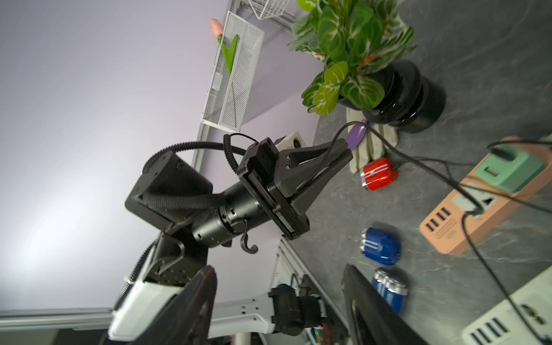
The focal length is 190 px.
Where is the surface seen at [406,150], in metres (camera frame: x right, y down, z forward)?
(0.254, -0.032, 0.380)

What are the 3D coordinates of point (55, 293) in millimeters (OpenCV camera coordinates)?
(-655, 346, 570)

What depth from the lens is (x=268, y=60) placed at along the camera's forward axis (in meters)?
0.69

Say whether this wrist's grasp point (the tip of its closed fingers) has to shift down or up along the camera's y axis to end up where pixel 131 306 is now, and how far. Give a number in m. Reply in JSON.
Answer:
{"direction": "down", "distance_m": 0.102}

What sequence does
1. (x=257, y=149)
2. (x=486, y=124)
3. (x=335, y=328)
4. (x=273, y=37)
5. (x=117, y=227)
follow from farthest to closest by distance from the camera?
(x=273, y=37)
(x=117, y=227)
(x=335, y=328)
(x=486, y=124)
(x=257, y=149)

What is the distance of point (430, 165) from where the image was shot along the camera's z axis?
33.5 centimetres

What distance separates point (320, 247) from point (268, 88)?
52.8cm

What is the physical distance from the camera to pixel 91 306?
604mm

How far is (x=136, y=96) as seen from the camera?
22.52 inches

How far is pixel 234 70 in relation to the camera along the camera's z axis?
0.51 metres

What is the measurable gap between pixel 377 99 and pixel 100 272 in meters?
0.85

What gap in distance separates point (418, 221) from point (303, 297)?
1.059ft

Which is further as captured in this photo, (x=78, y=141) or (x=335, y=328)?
(x=78, y=141)

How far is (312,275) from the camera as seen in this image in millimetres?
563

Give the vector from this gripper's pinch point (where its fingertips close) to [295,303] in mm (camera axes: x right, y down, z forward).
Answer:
(42, 249, 363)

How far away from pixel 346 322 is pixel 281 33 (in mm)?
828

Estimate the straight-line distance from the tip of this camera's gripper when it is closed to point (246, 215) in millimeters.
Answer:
118

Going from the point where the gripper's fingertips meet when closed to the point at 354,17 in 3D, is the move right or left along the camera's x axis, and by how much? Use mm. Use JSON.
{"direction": "right", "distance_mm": 77}

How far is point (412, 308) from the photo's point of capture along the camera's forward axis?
0.32 meters

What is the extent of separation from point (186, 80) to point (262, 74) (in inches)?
10.04

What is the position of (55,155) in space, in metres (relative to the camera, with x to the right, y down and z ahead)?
(-0.609, -0.030, 0.531)

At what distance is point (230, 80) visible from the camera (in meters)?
0.52

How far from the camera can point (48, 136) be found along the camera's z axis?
0.52 m

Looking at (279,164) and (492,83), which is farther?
(492,83)

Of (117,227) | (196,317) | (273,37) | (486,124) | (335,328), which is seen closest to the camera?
(196,317)

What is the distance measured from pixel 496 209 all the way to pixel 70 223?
3.045 ft

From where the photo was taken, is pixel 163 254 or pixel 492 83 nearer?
pixel 163 254
